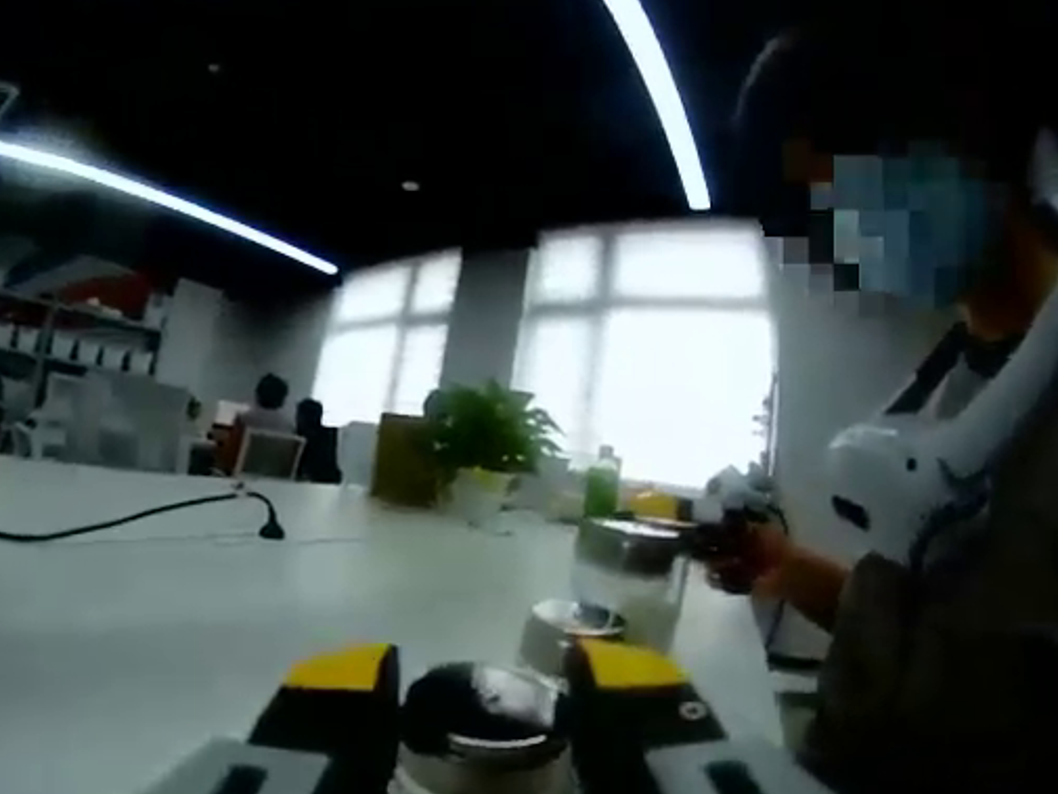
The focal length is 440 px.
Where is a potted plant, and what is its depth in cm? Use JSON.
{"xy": [487, 428], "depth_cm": 113.2}
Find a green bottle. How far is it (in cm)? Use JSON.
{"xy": [604, 478], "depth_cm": 80.1}
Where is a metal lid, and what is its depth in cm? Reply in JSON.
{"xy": [635, 547], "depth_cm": 23.5}
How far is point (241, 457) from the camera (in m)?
2.372
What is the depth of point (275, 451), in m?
2.541
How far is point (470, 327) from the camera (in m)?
3.254
